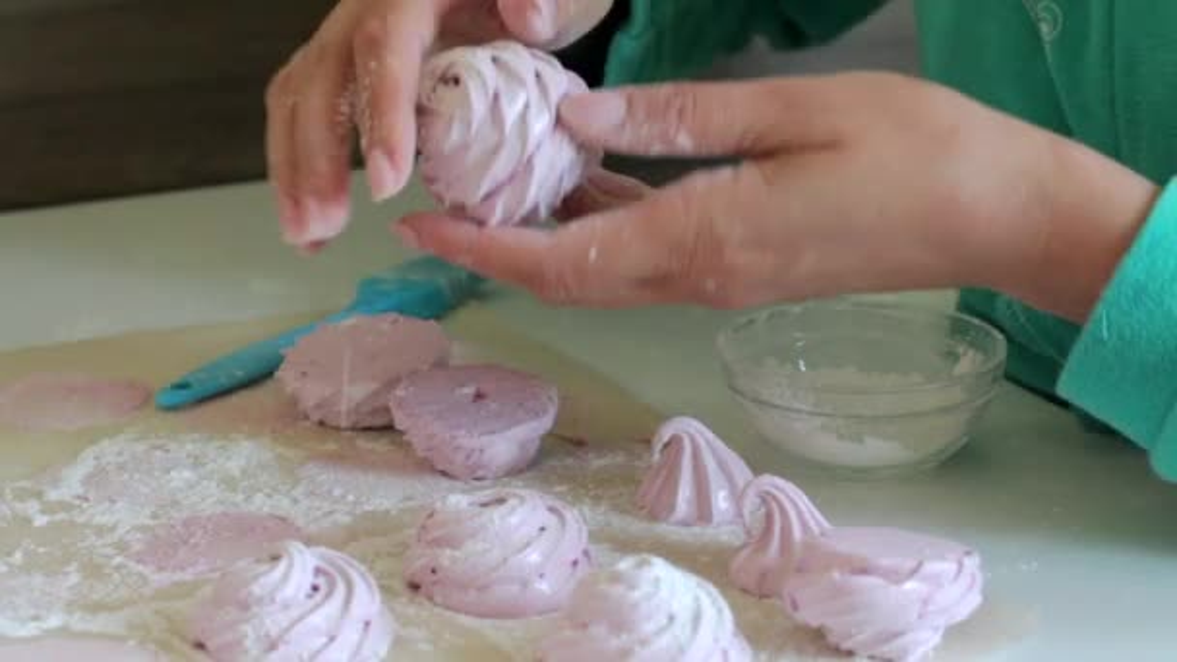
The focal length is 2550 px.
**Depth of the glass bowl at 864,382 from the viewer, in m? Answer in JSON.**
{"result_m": 0.856}

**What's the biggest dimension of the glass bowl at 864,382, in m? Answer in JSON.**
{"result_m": 0.088}

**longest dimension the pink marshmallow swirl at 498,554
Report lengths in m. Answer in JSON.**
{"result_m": 0.053}

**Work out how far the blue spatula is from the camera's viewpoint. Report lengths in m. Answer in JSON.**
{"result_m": 0.948}

